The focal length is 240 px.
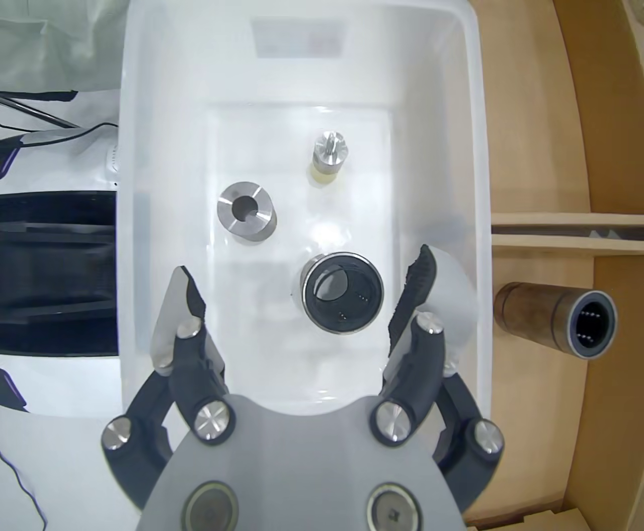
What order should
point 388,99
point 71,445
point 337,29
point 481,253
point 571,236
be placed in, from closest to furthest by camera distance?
point 481,253 < point 337,29 < point 571,236 < point 388,99 < point 71,445

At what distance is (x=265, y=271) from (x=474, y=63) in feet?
0.663

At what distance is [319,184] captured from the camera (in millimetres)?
220

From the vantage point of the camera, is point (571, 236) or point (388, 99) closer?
point (571, 236)

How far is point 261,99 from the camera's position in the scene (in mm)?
218

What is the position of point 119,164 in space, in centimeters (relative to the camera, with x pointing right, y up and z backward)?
(-10.1, 4.7, -12.2)

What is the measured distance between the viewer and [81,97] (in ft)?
1.892

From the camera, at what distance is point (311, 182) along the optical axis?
0.722 ft

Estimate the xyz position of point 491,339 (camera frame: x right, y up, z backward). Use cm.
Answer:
(9.4, -4.5, -12.4)

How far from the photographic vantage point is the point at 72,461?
1.527 ft

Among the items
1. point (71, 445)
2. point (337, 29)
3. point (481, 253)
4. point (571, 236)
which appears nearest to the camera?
point (481, 253)

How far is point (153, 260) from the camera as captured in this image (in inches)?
5.60

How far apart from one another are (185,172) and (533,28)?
401 millimetres

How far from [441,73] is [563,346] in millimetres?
210

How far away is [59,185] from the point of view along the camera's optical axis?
415mm

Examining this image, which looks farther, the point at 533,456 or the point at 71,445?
the point at 71,445

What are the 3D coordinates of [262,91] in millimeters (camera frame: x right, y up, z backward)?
(-46, 144, -209)

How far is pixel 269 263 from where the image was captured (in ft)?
0.711

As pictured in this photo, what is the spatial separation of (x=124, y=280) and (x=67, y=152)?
509mm

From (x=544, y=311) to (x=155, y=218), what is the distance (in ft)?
0.926

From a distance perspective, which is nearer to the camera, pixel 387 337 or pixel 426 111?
pixel 426 111

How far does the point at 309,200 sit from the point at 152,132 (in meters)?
0.123

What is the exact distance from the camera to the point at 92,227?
51.8 centimetres
